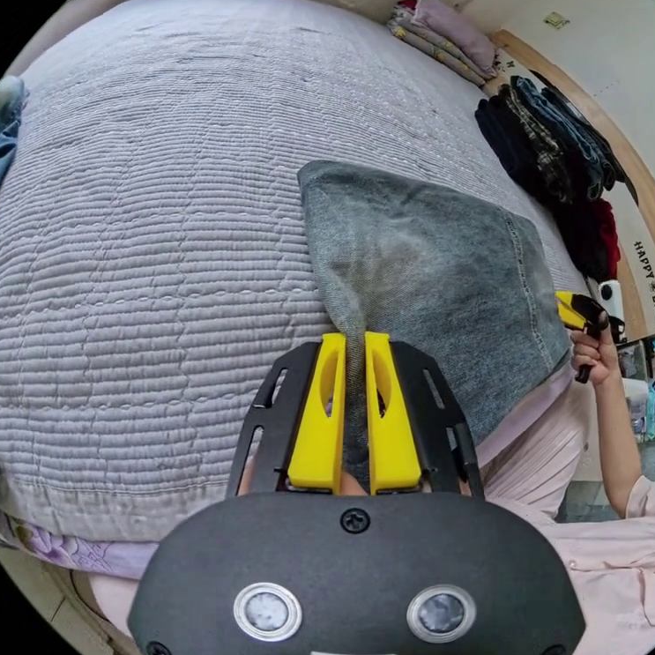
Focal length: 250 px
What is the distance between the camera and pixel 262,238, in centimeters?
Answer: Its depth is about 20.2 centimeters.
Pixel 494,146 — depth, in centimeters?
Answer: It's roughly 57.1 centimeters from the lens.
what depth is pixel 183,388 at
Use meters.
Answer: About 0.158 meters from the camera.
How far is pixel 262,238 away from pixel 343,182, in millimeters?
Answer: Best guess: 98 millimeters.
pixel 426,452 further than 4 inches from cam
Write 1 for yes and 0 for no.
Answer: 0
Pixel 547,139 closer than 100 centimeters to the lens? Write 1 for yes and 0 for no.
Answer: 1
